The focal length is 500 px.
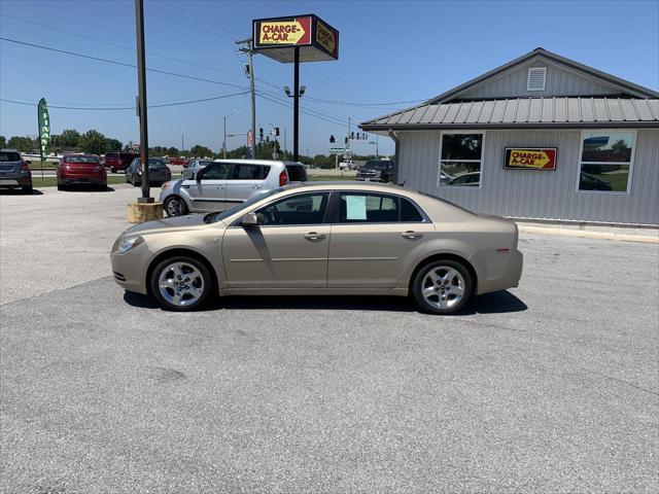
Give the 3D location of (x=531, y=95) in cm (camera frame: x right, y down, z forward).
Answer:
(578, -434, 1440)

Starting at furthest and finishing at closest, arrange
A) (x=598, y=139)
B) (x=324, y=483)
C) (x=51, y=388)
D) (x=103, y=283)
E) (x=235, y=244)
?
(x=598, y=139)
(x=103, y=283)
(x=235, y=244)
(x=51, y=388)
(x=324, y=483)

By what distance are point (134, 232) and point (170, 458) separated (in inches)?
133

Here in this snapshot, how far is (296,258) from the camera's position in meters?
5.50

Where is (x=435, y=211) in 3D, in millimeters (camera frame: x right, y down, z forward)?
(1193, -401, 5691)

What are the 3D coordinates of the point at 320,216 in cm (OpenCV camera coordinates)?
(-10, -34, 562)

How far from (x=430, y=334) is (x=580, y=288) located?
3.36 m

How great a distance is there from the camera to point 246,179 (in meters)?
12.6

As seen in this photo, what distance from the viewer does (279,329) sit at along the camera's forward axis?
16.4 feet

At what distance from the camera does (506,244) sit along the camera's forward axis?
5.62m

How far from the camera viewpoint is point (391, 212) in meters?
5.68

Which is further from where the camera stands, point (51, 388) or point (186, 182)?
point (186, 182)

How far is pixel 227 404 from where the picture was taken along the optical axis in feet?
11.4

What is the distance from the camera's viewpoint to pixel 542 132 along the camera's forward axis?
13.1 metres

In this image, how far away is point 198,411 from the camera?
338cm

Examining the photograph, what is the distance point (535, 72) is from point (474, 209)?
433 centimetres

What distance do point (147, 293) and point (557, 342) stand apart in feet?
14.1

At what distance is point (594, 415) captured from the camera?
3.43m

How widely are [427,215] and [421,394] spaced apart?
249 centimetres

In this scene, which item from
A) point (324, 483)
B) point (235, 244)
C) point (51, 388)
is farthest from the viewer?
point (235, 244)

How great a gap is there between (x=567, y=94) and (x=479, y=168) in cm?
338

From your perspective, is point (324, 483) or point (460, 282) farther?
point (460, 282)

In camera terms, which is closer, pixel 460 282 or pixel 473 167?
pixel 460 282
